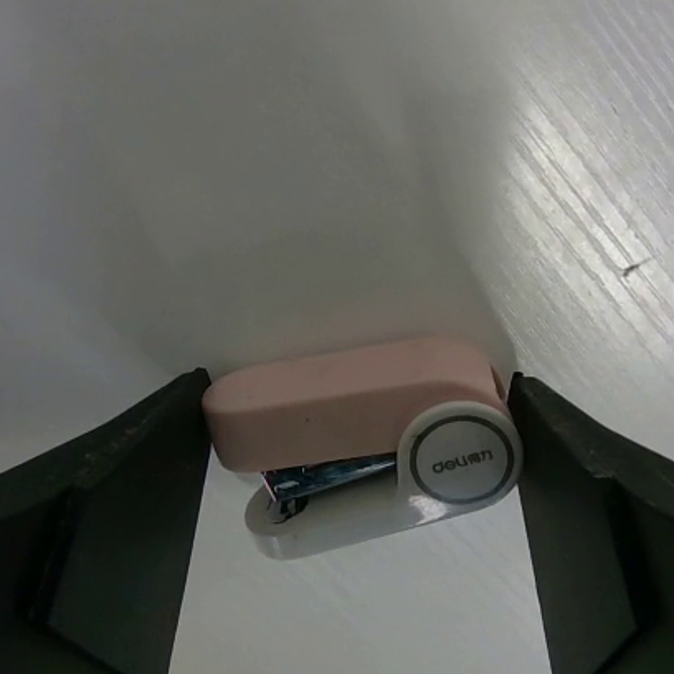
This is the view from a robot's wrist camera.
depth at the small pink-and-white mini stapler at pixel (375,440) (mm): 131
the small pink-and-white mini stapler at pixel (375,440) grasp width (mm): 40
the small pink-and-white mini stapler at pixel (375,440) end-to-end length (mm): 57
